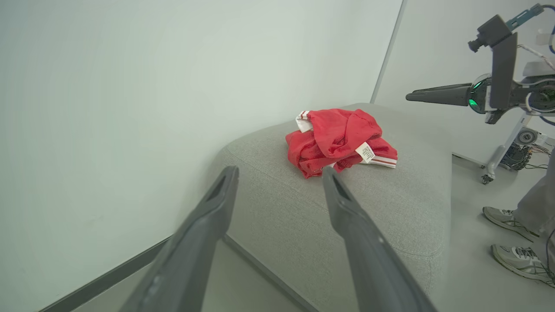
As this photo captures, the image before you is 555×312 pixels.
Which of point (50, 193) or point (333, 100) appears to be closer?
point (50, 193)

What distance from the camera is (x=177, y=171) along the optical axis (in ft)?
1.729

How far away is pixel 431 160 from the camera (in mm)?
584

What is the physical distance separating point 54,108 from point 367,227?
0.442m

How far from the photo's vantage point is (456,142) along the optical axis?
1.410 m

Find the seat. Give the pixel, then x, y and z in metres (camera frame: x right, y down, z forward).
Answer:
(390, 203), at (0.212, 0.072, 0.397)

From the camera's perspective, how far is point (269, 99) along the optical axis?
697 millimetres

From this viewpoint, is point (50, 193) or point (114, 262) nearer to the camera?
point (50, 193)

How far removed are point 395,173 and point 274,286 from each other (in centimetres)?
42.9

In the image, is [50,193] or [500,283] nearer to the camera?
[50,193]

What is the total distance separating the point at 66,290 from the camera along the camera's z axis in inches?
16.31

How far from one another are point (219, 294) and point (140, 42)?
57.5cm

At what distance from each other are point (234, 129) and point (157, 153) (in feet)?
0.746

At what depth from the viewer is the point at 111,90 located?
1.140 ft

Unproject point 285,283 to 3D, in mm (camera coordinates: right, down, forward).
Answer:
(16, 264, 467)

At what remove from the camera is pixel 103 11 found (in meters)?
0.295

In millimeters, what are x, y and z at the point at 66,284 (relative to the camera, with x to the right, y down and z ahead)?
(-443, 249, 409)

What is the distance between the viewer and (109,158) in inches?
15.31
